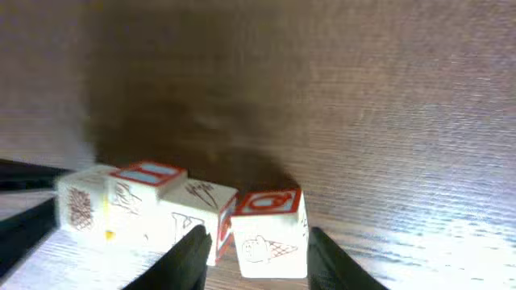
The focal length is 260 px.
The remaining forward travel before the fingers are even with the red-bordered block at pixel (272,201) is 26 millimetres.
